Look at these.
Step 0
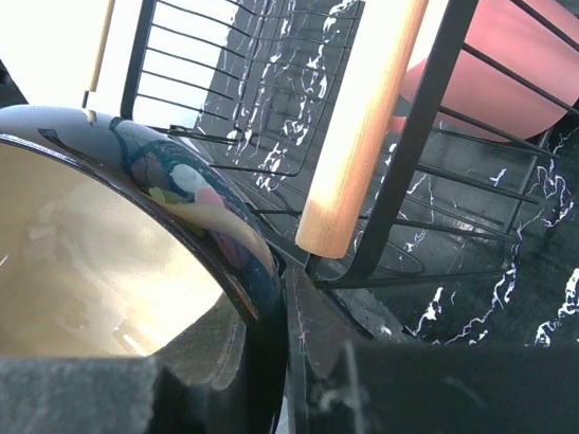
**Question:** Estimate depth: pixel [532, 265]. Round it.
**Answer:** Approximately 29 cm

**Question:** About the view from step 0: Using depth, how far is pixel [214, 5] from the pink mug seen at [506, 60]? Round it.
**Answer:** Approximately 57 cm

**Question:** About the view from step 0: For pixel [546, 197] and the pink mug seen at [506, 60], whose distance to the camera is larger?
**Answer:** Pixel [546, 197]

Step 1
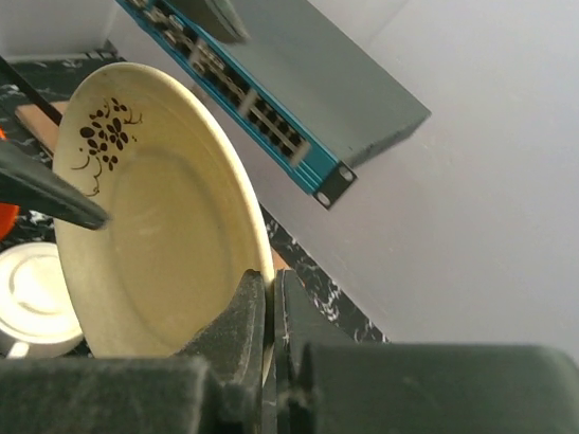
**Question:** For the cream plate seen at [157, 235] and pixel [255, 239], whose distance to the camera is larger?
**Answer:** The cream plate seen at [157, 235]

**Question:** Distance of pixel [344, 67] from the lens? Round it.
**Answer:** Approximately 53 cm

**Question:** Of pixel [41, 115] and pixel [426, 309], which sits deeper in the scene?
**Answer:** Pixel [426, 309]

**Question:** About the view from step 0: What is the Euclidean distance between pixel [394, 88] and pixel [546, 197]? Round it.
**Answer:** Approximately 19 cm

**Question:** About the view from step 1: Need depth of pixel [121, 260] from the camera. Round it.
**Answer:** Approximately 22 cm

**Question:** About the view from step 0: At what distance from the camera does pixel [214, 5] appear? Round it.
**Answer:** Approximately 69 cm

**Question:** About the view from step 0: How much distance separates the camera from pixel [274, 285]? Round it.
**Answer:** Approximately 11 cm

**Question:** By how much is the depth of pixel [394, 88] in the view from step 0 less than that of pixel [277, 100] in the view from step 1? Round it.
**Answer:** 24 cm

